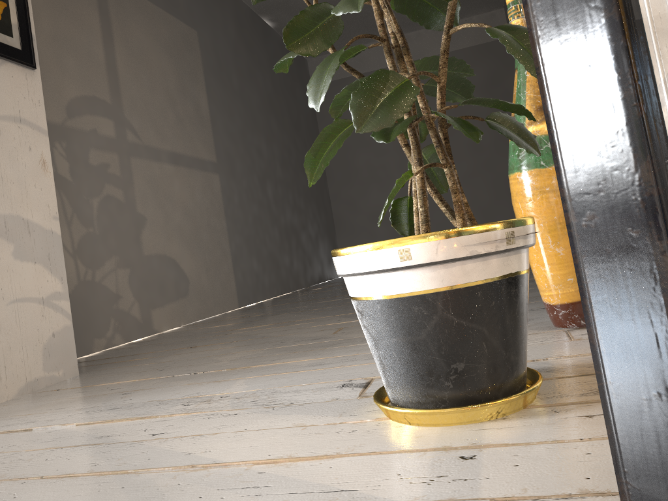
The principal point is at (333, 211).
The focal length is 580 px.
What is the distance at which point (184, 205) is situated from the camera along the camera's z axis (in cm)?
402

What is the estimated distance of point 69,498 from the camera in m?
0.85

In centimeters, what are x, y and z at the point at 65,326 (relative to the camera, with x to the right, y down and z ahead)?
(-100, 43, 214)

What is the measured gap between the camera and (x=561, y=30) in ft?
1.53

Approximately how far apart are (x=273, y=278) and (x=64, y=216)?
2647 millimetres

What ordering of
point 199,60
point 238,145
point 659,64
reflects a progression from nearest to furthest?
point 659,64, point 199,60, point 238,145

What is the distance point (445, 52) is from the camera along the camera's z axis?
0.98 m

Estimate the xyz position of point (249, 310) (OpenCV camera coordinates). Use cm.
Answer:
(-61, 72, 419)

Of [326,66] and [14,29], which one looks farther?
[14,29]

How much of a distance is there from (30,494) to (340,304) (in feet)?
8.20

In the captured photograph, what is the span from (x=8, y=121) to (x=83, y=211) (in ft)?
3.34

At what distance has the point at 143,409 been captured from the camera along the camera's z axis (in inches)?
53.1

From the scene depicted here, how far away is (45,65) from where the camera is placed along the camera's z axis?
2931 millimetres

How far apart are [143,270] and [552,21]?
3266 mm

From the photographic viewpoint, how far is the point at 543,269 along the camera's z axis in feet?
4.86

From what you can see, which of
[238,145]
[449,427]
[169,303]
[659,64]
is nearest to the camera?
[659,64]

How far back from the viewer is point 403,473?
2.41 ft

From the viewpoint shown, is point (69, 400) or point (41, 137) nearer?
point (69, 400)

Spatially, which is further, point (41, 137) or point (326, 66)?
point (41, 137)

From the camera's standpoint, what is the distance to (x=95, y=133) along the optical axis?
322cm

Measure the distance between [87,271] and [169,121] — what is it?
4.67 feet

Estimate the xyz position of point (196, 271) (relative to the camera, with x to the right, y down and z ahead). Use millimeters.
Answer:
(-958, 417, 4007)

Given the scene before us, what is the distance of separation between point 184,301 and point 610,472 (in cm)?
341
